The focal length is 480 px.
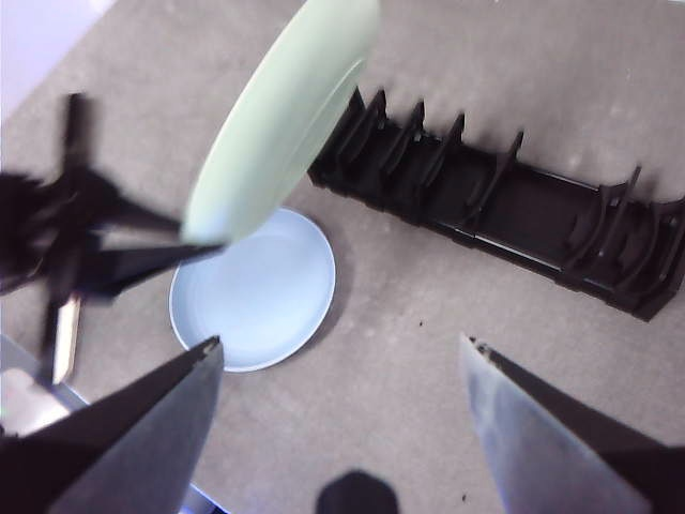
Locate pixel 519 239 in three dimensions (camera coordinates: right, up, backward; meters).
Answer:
(0.182, 0.018, -0.523)

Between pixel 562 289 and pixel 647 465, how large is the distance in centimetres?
46.3

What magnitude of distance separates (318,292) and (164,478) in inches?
17.80

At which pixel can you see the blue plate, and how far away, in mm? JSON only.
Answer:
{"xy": [258, 295], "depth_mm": 567}

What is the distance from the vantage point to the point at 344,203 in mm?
597

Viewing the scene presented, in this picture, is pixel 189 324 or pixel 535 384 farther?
pixel 189 324

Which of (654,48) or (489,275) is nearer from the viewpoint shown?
(489,275)

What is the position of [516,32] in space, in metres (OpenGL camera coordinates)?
(0.221, 0.298, -0.649)

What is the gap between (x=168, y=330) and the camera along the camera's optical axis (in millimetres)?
576

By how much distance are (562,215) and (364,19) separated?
32.0 cm

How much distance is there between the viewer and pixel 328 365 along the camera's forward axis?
516 millimetres

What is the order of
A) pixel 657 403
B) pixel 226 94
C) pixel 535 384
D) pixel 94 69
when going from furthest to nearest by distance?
pixel 94 69 > pixel 226 94 > pixel 657 403 > pixel 535 384

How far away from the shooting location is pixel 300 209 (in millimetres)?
608

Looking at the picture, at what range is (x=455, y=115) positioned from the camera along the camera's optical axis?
2.020 ft

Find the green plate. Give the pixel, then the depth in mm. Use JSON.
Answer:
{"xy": [284, 119], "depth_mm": 301}

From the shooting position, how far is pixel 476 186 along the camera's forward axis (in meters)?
0.556

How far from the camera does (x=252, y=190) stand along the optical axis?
0.318m

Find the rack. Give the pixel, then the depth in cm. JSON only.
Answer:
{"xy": [503, 205], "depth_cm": 54.3}

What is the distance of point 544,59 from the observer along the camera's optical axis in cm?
62.0

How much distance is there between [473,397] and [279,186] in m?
0.263
